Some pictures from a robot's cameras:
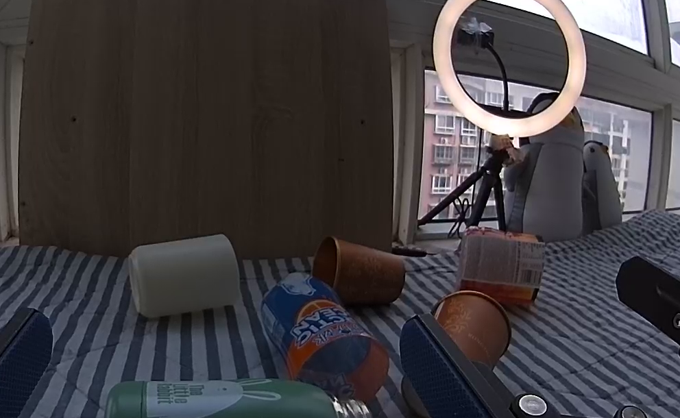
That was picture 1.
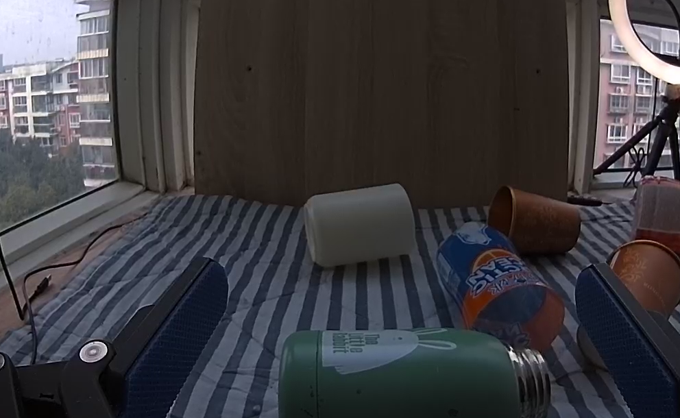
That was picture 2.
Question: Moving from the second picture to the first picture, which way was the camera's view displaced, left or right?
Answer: right

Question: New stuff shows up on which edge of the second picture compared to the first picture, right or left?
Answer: left

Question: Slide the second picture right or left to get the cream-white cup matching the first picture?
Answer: left

